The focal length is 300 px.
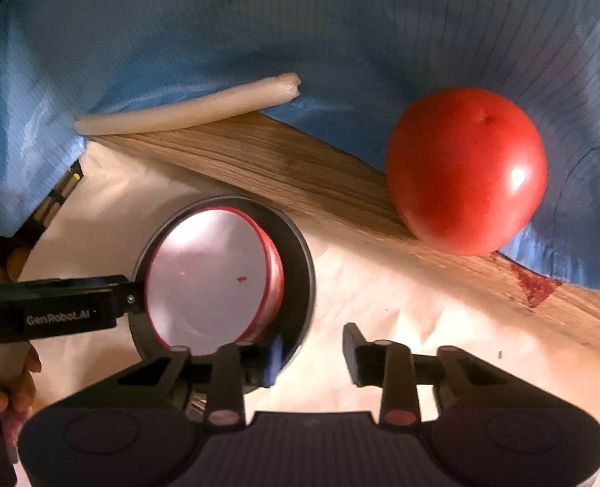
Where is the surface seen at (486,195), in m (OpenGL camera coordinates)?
(0.064, 0.017, -0.089)

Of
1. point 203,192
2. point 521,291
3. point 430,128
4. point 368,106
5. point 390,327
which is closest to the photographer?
point 430,128

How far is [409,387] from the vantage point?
0.06 meters

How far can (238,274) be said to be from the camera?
163 mm

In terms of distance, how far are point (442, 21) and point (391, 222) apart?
10.0 centimetres

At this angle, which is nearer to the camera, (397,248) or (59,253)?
(397,248)

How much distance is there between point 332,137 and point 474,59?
9.4 centimetres

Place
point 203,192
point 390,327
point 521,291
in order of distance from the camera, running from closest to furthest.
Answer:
point 521,291
point 390,327
point 203,192

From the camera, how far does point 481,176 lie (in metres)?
0.09

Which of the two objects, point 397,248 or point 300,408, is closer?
point 397,248

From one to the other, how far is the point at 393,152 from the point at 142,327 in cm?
17.0

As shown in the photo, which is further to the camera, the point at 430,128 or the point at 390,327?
the point at 390,327

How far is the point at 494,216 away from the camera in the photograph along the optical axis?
0.09 metres

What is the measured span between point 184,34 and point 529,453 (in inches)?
10.10

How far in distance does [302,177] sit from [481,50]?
114 millimetres

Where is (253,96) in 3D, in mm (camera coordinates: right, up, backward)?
(-30, 94, -175)

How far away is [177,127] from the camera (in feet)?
0.65

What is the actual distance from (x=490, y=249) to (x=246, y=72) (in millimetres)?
187

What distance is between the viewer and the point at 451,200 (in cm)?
9.8

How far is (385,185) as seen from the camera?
0.15 m

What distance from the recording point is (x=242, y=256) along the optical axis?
0.17m

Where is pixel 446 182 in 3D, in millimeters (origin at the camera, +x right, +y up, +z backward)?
(51, 22, -95)

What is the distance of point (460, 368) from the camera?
2.79 inches
